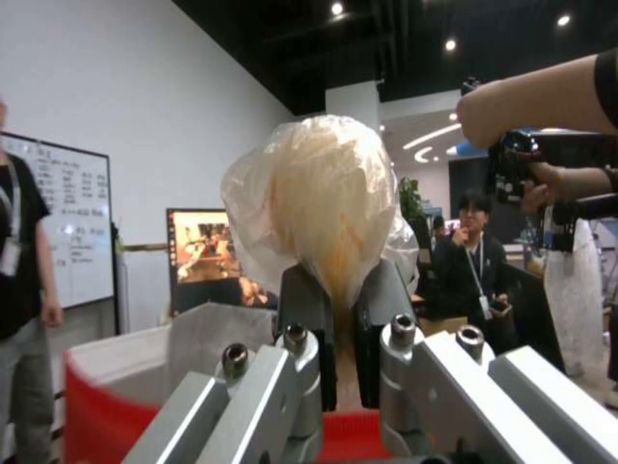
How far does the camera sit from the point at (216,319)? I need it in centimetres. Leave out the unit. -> 36.2
